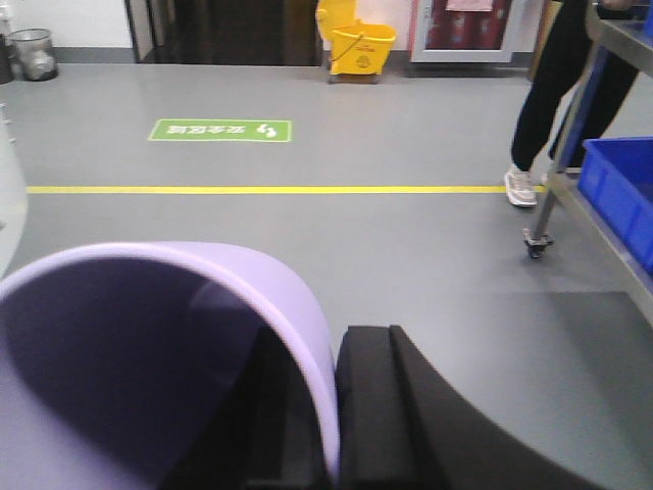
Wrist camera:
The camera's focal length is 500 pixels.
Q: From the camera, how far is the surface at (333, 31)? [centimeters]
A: I'd say 317.6 cm.
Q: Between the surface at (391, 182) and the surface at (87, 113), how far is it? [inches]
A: Straight line: 71.4 in.
